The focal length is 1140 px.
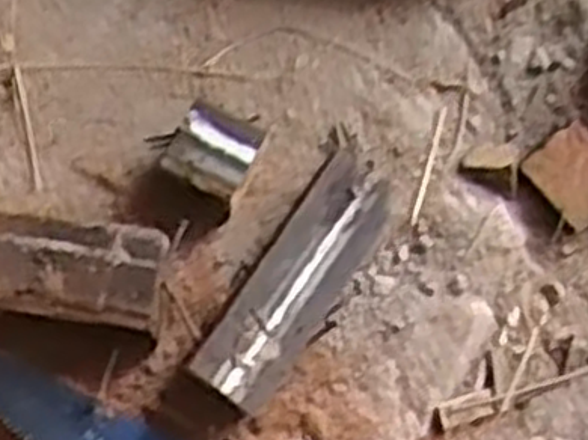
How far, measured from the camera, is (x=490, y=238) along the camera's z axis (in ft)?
2.330

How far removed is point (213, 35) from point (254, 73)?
0.124 feet

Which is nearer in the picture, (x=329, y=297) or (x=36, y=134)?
(x=329, y=297)

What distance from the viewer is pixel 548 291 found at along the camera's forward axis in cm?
72.3

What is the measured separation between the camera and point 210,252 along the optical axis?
70.0cm

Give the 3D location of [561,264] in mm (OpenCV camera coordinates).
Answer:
(171, 29, 731)

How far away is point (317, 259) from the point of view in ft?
2.149

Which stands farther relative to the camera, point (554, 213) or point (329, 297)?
point (554, 213)

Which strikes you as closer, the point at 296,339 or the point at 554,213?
the point at 296,339

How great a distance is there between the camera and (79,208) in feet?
2.315

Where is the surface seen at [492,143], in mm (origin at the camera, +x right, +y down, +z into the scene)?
(126, -48, 731)

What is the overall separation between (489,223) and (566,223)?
0.053 meters

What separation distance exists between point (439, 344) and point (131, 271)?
0.190 metres

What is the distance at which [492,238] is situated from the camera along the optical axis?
71.0cm

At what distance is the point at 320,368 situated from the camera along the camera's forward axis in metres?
0.676

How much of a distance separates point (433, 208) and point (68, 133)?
23.4cm

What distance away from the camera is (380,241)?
70.0 centimetres

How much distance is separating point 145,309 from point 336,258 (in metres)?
0.113

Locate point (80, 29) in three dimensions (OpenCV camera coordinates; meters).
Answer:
(-0.139, -0.124, 0.752)

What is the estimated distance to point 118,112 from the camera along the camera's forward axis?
28.64 inches

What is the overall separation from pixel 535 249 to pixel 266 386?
20.6 centimetres
